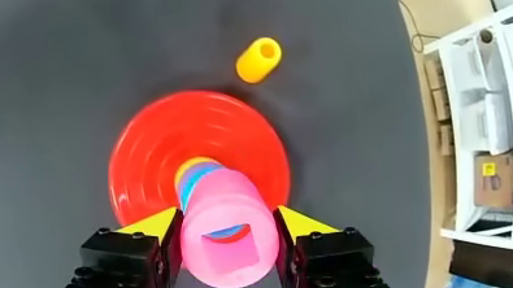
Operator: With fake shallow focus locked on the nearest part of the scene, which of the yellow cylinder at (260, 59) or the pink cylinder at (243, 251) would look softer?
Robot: the yellow cylinder
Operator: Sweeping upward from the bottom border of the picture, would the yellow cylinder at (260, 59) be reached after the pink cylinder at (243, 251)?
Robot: yes
